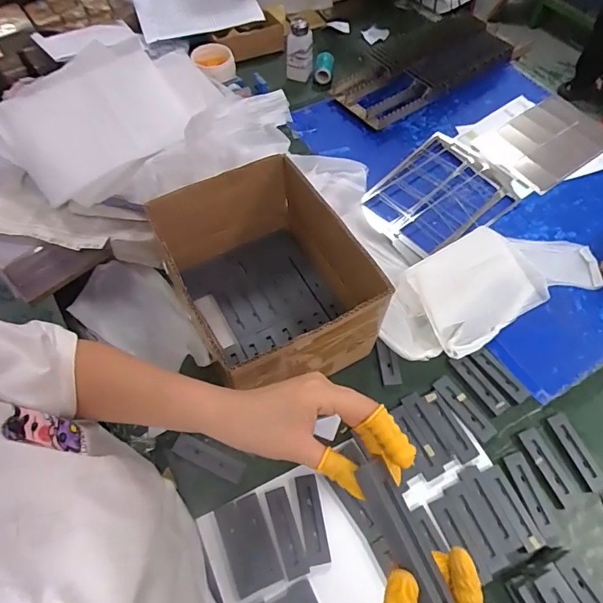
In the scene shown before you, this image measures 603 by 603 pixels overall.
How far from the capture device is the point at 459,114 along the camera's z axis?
1.000 metres

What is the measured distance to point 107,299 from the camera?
71.9 centimetres

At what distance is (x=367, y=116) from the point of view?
3.139ft

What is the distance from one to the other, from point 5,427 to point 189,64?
698 mm

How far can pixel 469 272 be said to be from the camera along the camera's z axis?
732 mm

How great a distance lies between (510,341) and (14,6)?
1237mm

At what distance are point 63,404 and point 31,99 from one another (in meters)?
0.592

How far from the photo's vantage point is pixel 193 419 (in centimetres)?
34.3

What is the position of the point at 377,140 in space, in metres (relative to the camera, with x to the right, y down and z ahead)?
(0.172, -0.361, 0.954)

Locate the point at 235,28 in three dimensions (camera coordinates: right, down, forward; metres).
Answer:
(-0.160, -0.664, 1.033)

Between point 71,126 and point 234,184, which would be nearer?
point 234,184

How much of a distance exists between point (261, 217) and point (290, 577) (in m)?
0.551

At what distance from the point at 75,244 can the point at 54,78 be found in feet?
0.972

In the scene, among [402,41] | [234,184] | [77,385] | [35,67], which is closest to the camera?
[77,385]

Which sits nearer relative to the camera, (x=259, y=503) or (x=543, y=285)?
(x=259, y=503)

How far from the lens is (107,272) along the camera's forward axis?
2.379ft

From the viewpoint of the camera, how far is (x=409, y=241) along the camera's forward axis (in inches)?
31.95

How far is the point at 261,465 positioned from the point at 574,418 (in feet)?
1.576

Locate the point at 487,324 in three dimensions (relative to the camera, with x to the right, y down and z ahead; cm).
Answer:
(31.3, 3.8, 71.3)

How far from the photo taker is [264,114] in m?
0.739

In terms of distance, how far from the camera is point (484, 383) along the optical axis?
67.0cm

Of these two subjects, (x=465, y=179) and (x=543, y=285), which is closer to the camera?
(x=543, y=285)

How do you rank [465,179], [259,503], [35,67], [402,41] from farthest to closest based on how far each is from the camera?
[402,41], [35,67], [465,179], [259,503]
